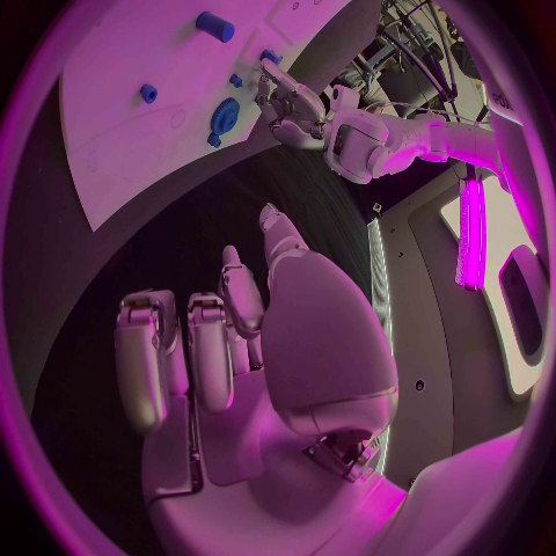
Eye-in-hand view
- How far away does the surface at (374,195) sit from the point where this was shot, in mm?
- 2235 mm.
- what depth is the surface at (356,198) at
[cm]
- 235.7 cm.
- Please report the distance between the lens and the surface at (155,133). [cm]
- 12.8 cm.
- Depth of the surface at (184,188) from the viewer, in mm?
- 304 mm.
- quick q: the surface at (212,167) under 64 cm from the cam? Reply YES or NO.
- YES.
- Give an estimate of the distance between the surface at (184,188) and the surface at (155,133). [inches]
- 7.3 in.
